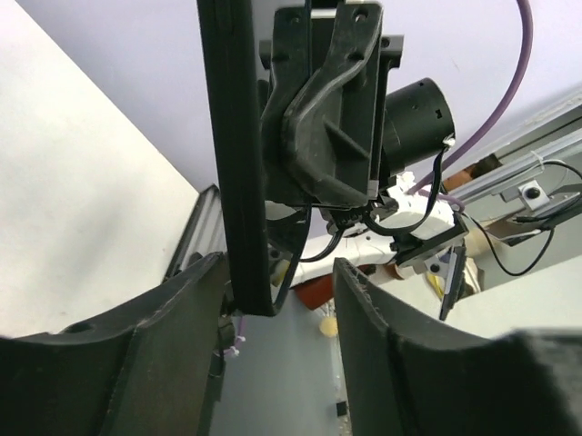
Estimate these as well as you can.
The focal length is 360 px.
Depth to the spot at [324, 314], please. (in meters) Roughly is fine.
1.00 m
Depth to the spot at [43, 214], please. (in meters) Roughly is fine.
0.41 m
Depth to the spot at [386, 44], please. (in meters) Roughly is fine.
0.19 m
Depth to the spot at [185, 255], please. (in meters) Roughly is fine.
0.59 m
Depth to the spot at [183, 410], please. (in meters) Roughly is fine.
0.10 m
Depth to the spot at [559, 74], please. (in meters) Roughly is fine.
0.70 m
